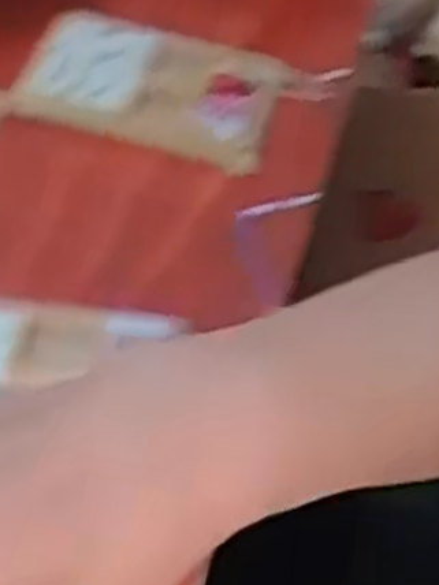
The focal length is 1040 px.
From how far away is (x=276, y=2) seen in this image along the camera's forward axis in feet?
2.090

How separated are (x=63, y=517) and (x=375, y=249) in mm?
659

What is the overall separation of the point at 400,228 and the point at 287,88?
0.297m

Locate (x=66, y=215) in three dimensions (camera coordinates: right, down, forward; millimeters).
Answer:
(-79, -40, 530)

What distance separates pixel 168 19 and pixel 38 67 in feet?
0.358

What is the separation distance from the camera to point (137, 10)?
0.636 m

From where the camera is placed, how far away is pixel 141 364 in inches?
11.50

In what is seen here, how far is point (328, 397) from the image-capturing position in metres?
0.307

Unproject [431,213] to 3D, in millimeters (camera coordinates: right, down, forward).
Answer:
(171, -64, 851)

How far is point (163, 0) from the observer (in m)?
0.628

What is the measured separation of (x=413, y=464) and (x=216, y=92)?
0.893ft

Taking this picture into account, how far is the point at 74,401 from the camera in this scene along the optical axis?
0.270 m

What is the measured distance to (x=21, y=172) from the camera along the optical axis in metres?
0.526

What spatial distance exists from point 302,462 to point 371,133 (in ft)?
1.606

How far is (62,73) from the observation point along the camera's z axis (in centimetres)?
56.8

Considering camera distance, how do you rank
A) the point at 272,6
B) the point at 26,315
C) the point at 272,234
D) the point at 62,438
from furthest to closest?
the point at 272,6
the point at 272,234
the point at 26,315
the point at 62,438

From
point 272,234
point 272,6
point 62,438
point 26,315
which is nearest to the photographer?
point 62,438

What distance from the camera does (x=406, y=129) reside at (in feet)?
2.469

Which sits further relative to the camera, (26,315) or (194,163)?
(194,163)

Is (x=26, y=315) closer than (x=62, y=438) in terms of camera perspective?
No

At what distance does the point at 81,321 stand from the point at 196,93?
0.577 ft

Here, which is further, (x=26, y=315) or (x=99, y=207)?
(x=99, y=207)

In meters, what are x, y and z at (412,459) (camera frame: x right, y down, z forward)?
(0.062, 0.053, 0.343)
